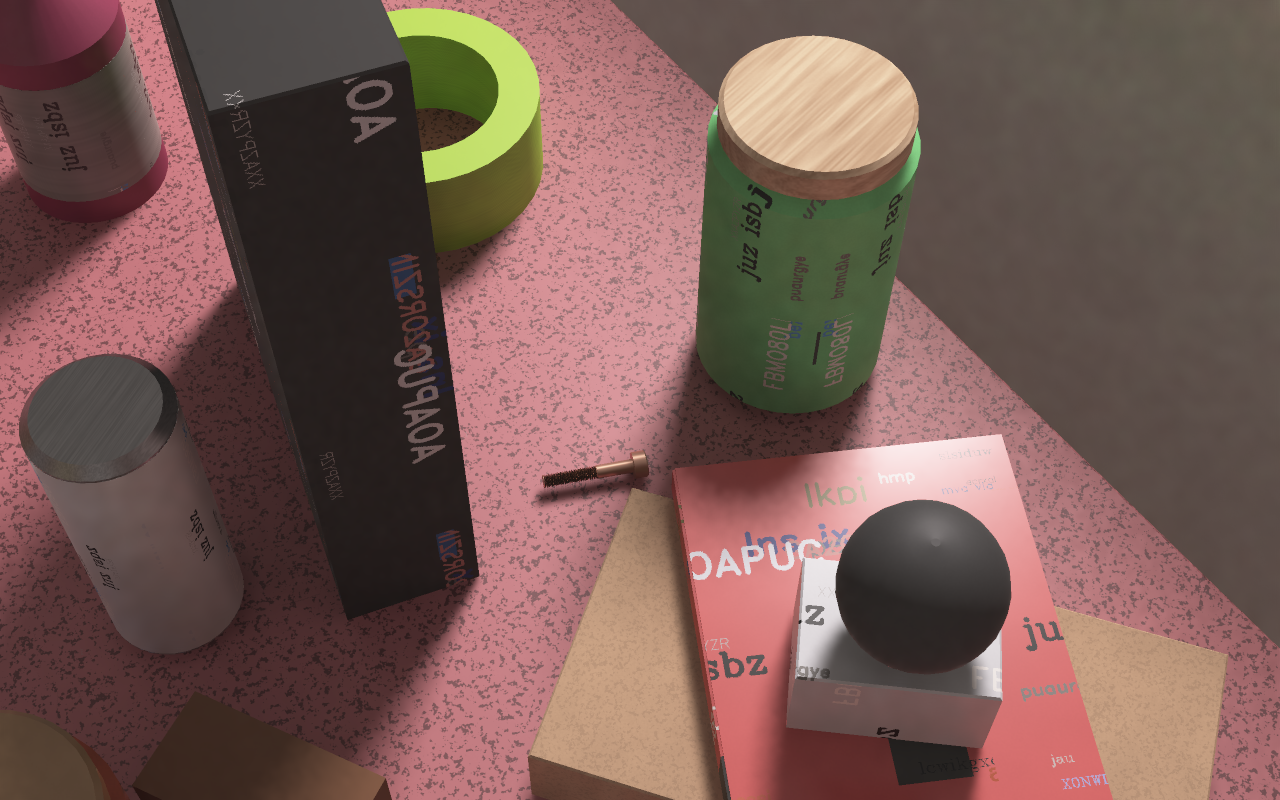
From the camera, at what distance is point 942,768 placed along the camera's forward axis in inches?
23.25

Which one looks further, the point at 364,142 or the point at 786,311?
the point at 786,311

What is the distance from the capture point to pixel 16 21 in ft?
2.330

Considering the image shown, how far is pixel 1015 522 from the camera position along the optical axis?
0.649m

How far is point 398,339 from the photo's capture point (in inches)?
21.67

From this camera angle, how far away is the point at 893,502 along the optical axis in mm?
653

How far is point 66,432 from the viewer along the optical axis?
22.36 inches

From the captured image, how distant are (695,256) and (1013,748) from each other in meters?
0.291

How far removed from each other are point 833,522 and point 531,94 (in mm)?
262

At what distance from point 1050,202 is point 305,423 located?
59.6cm

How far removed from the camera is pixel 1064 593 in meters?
0.689

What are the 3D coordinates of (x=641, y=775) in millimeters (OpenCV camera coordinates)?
(1, 134, 604)

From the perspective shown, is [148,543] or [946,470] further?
[946,470]

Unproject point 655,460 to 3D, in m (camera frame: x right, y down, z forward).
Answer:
(0.007, 0.026, 0.724)

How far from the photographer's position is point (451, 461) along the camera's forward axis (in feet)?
2.024

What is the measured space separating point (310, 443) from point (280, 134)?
0.145 metres

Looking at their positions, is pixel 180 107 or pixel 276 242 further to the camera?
pixel 180 107
